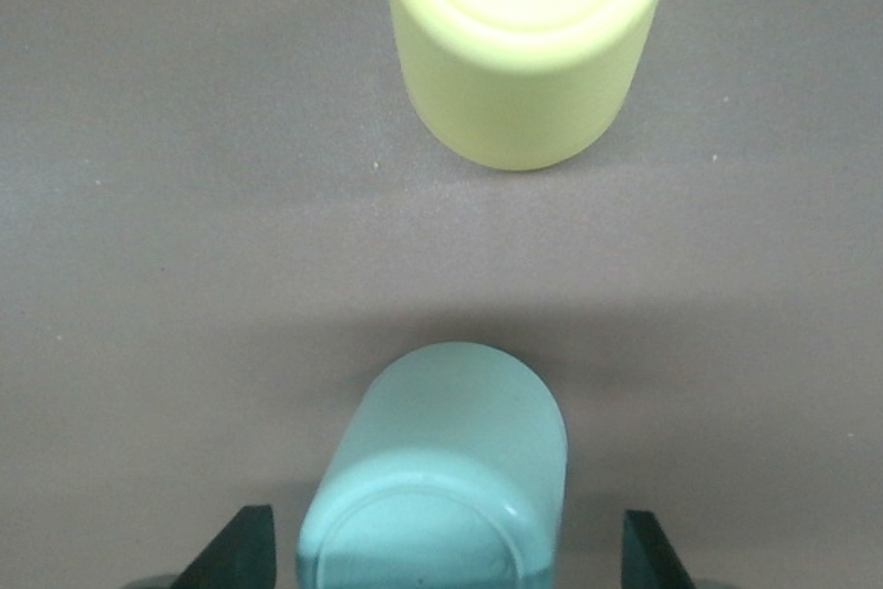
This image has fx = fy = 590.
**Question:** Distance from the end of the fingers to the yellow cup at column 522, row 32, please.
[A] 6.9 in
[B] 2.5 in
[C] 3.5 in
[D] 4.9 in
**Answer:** [D] 4.9 in

